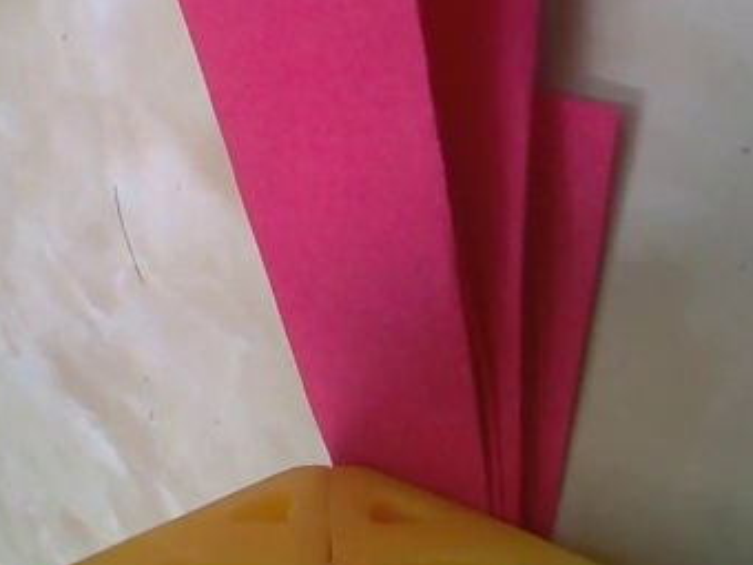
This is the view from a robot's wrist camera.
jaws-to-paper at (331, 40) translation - left 0.0 in, up 2.0 in, forward 0.2 in
